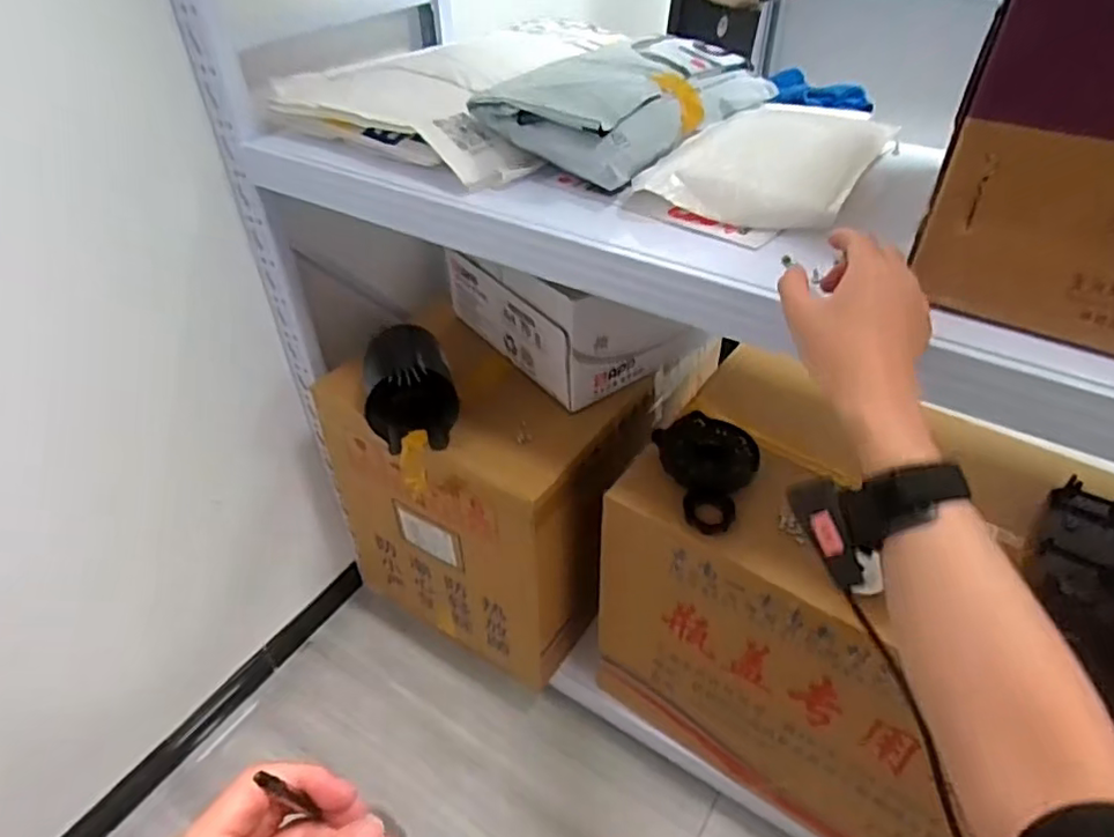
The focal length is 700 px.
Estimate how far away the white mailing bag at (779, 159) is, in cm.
70.3
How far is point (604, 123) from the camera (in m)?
0.761
